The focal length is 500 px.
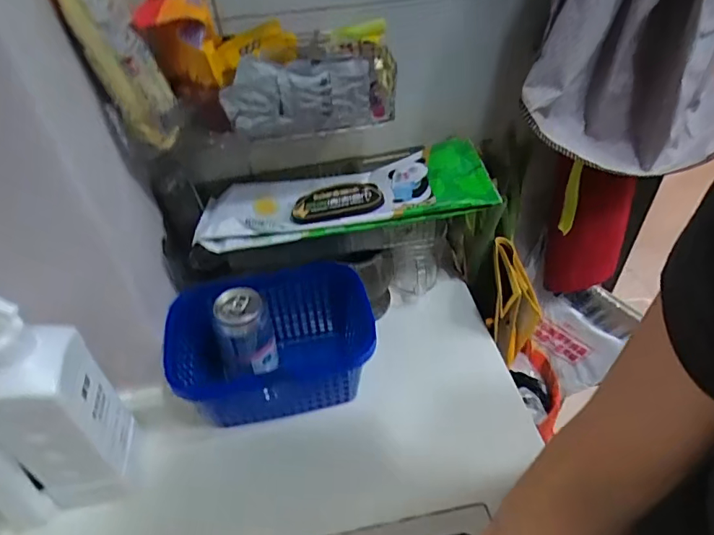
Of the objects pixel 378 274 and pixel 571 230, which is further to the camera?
pixel 571 230

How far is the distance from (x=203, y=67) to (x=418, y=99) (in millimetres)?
497

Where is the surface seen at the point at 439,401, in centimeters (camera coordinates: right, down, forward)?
(11.0, 18.0, 66.7)

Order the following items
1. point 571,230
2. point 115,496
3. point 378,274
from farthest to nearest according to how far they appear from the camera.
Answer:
1. point 571,230
2. point 378,274
3. point 115,496

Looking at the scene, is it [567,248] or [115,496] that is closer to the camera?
[115,496]

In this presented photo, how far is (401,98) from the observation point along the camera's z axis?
827 mm

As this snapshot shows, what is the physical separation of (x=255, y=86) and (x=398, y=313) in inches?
14.96

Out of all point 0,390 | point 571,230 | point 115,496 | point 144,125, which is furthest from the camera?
point 571,230

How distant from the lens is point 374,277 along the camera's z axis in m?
0.64

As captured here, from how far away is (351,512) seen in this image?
58.2 cm

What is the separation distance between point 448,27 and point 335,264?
12.96 inches

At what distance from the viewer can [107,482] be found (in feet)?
1.68

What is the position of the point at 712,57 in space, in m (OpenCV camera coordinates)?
(0.406, -0.241, 0.570)

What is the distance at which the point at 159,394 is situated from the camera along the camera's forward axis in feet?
1.88

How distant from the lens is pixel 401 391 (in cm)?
67.0

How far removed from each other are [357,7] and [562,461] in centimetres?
47.3

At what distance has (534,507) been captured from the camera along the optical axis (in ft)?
1.10

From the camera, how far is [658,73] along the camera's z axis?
608 mm

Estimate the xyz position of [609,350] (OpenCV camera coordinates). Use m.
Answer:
(0.461, 0.152, 0.908)

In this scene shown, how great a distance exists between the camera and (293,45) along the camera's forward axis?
1.556ft

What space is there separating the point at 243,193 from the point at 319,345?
220mm

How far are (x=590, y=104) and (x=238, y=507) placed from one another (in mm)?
630

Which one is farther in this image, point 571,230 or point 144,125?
point 571,230
